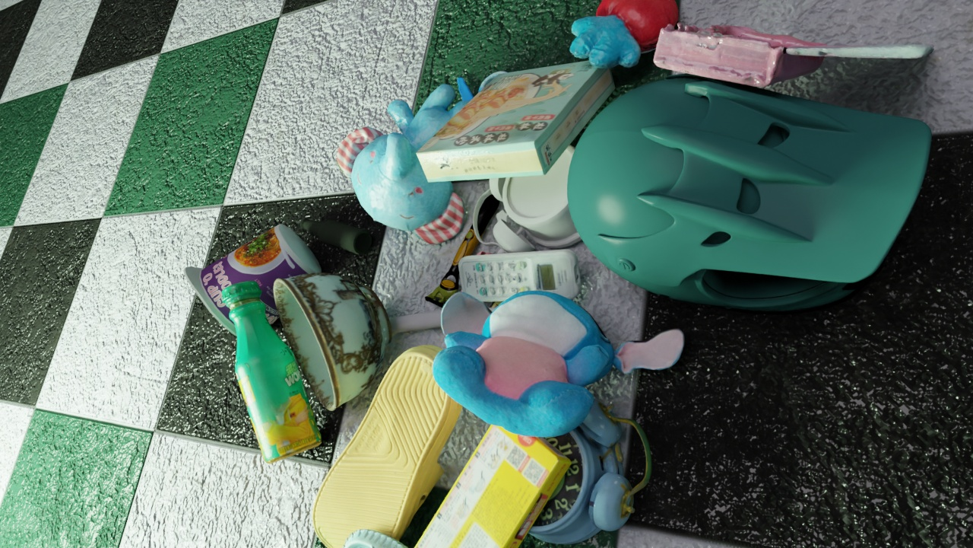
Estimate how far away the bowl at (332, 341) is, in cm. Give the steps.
Edges: (279, 278), (340, 406)
Physical span parallel to the image plane ~ 16.0 cm
Apparent span = sqrt((340 - 279)**2 + (406 - 278)**2) = 142 px
Focal length ~ 700 px
Distance from the camera = focal length * physical span / apparent span = 700 * 16.0 / 142 = 78.9 cm
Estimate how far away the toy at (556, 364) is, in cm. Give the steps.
Edges: (433, 375), (683, 334)
Physical span parallel to the image plane ~ 22.2 cm
Apparent span = sqrt((683 - 433)**2 + (375 - 334)**2) = 253 px
Distance from the camera = focal length * physical span / apparent span = 700 * 22.2 / 253 = 61.4 cm
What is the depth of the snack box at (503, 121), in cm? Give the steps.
Edges: (426, 177), (610, 71)
Physical span parallel to the image plane ~ 22.6 cm
Apparent span = sqrt((610 - 426)**2 + (177 - 71)**2) = 212 px
Distance from the camera = focal length * physical span / apparent span = 700 * 22.6 / 212 = 74.6 cm
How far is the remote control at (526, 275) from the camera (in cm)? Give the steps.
Edges: (458, 279), (579, 273)
Physical span parallel to the image plane ~ 12.5 cm
Apparent span = sqrt((579 - 458)**2 + (279 - 273)**2) = 121 px
Distance from the camera = focal length * physical span / apparent span = 700 * 12.5 / 121 = 72.3 cm
